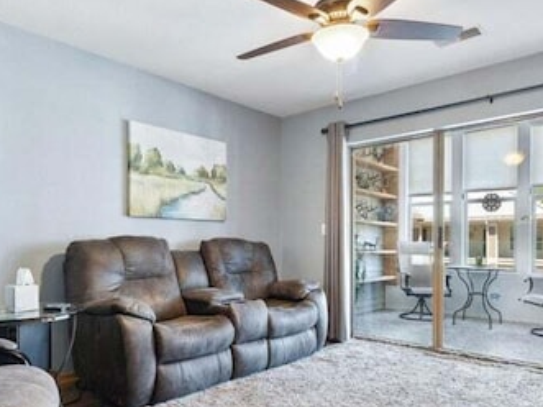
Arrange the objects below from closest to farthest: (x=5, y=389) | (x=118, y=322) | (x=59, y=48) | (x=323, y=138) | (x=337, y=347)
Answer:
(x=5, y=389) → (x=118, y=322) → (x=59, y=48) → (x=337, y=347) → (x=323, y=138)

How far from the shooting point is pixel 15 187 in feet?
10.6

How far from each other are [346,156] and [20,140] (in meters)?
3.02

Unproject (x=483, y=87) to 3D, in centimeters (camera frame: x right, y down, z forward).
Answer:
(183, -98, 396)

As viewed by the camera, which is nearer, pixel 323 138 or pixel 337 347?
pixel 337 347

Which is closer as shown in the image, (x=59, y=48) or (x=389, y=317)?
(x=59, y=48)

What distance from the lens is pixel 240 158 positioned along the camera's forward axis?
4.95 m

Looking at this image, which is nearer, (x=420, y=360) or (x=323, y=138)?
(x=420, y=360)

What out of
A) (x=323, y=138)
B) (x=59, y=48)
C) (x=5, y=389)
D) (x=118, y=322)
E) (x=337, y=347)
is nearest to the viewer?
(x=5, y=389)

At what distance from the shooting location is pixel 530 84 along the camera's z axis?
370 cm

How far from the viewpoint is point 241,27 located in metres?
3.23

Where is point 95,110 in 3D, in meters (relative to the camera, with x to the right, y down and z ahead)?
(-1.39, -0.72, 3.74)

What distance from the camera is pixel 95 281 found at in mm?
3199

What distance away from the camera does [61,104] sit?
3.52 metres

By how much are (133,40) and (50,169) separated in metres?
1.14

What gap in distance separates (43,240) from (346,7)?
8.53 feet

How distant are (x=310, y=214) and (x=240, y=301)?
1.78 meters

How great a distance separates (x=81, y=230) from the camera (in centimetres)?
359

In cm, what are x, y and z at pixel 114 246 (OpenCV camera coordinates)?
(-119, 34, 345)

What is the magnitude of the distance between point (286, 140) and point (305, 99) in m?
0.74

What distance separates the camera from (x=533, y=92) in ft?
12.1

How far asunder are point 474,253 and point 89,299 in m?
3.90

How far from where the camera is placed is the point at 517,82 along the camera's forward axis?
3771mm
